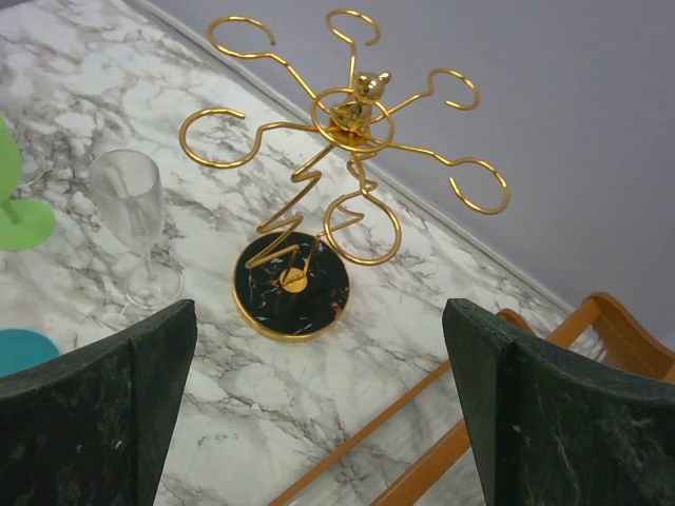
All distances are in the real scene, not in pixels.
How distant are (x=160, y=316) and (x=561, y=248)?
633mm

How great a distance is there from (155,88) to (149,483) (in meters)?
0.70

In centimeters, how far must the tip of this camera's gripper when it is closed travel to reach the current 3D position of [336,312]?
39.2

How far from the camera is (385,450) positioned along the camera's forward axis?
485 mm

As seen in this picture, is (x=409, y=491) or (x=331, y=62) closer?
(x=409, y=491)

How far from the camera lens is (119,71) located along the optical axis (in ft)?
2.20

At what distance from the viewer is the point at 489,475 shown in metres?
0.11

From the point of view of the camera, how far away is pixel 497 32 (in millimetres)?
483

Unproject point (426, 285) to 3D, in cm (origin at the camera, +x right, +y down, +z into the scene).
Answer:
(13.0, 4.5, 61.8)

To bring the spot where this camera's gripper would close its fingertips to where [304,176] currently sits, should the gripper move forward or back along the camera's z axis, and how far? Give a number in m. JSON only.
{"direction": "forward", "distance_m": 0.197}

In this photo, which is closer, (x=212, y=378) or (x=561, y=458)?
(x=561, y=458)

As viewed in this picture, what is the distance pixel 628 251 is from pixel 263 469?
548mm

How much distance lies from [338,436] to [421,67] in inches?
19.21

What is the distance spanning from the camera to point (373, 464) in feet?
1.56

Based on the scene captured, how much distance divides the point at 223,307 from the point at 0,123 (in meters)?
0.29

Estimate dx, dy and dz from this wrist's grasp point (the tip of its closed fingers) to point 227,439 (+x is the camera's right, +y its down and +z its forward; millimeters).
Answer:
(-115, 182, 300)

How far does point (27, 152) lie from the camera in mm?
557

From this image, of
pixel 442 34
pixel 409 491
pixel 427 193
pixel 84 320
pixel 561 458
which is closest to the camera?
pixel 561 458

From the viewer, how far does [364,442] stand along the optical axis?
0.48m

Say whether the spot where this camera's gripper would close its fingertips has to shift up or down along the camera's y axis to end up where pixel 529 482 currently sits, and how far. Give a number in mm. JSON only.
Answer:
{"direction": "down", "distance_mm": 29}

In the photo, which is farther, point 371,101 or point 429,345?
point 429,345

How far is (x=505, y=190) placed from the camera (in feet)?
1.02

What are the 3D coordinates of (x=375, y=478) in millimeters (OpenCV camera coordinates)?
(41, 253, 468)

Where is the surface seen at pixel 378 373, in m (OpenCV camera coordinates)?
(0.049, 0.152, 0.531)

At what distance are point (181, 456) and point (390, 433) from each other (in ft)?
0.77

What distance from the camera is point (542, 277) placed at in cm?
67.6

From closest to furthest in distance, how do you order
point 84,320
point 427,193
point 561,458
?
point 561,458, point 84,320, point 427,193
